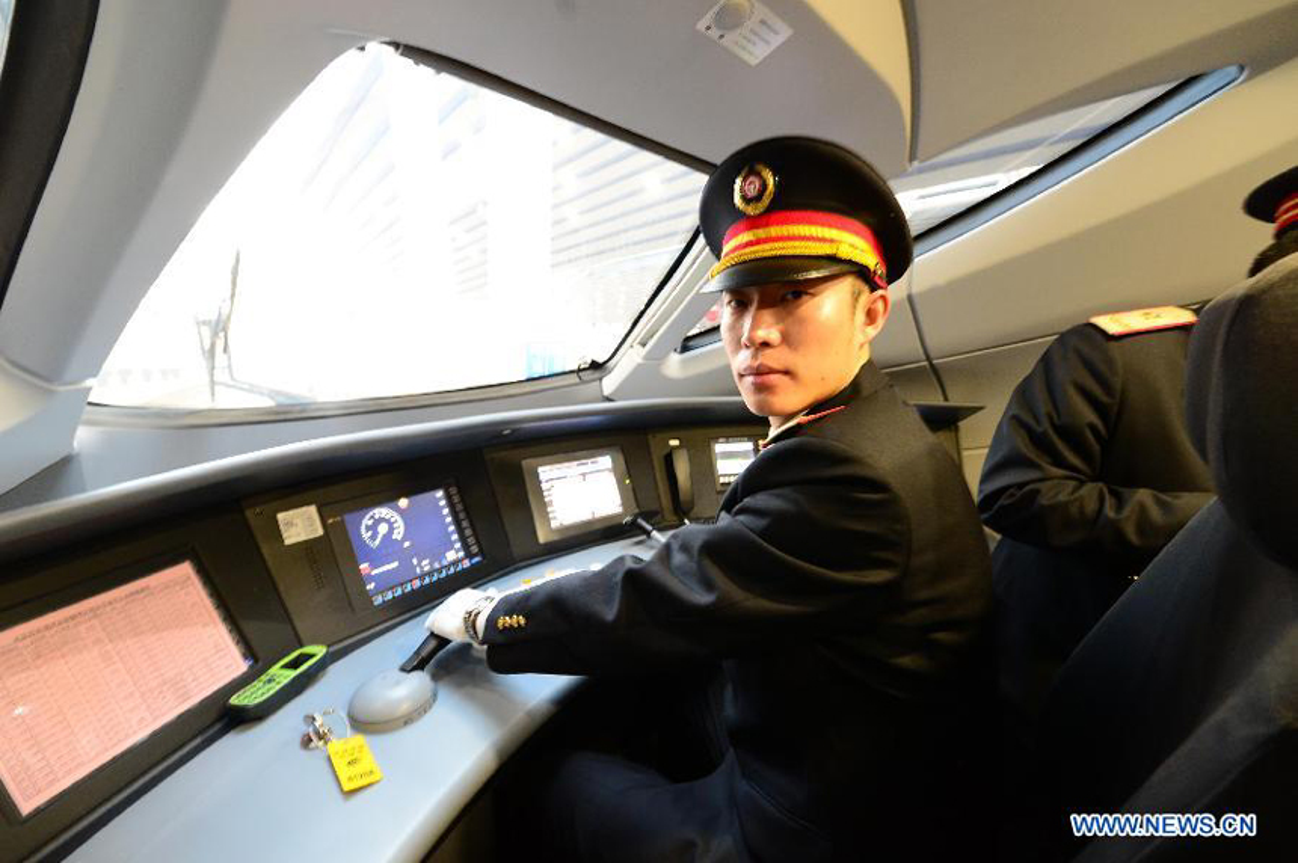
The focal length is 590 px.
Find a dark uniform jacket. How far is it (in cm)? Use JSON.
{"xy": [1084, 491], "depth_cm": 94.6}
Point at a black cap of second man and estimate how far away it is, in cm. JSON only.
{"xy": [802, 216], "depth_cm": 71.8}
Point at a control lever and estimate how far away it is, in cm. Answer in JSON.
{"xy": [397, 691], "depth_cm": 74.8}
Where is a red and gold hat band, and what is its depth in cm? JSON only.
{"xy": [802, 240], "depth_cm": 70.6}
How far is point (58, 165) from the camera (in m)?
0.59
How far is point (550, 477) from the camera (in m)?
1.31
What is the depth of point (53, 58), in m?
0.56
